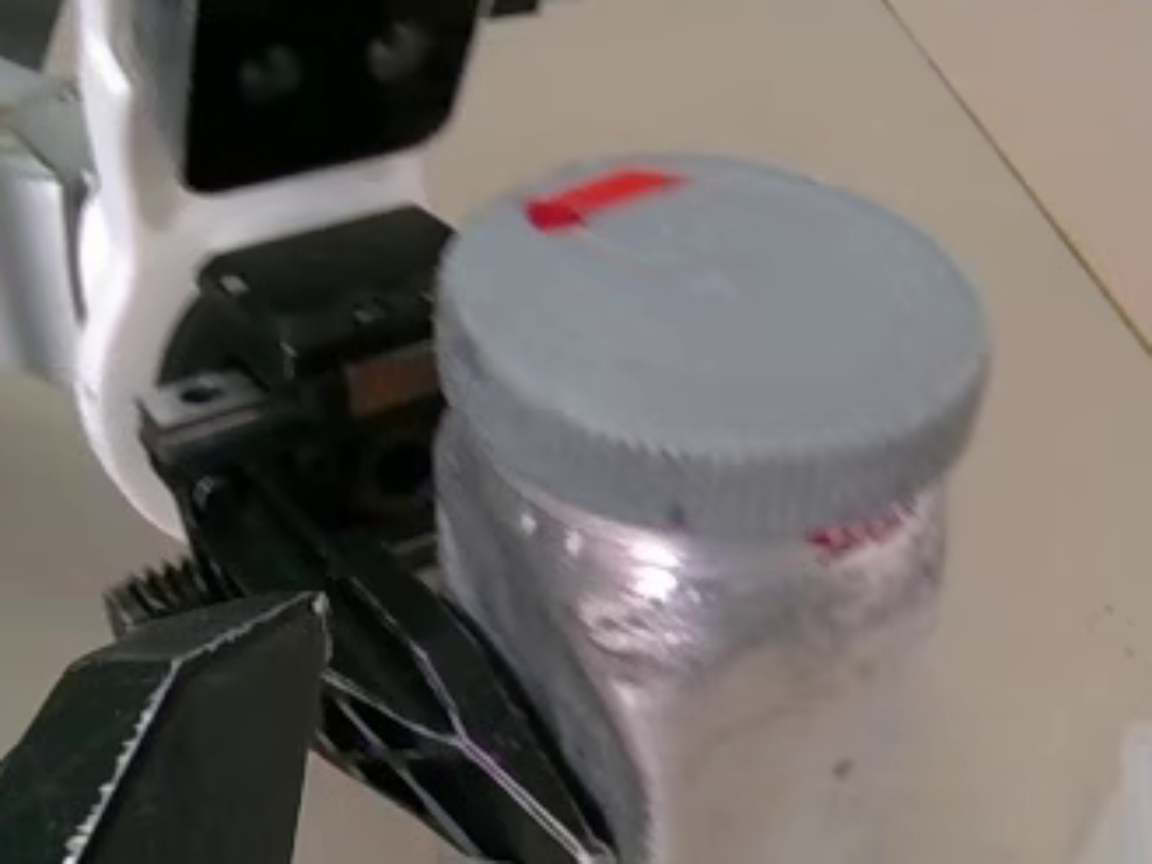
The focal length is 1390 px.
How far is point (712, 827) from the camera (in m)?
0.13
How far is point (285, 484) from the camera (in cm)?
17.1
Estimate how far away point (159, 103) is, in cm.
16.9
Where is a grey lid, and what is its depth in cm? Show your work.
Location: (726, 355)
Edges: (439, 348), (985, 348)
Size in pixels = 985 - 439 = 546 px
Actual size ≈ 4.6 cm
Distance = focal length × actual size / size in pixels = 1390 × 4.6 / 546 = 11.7 cm
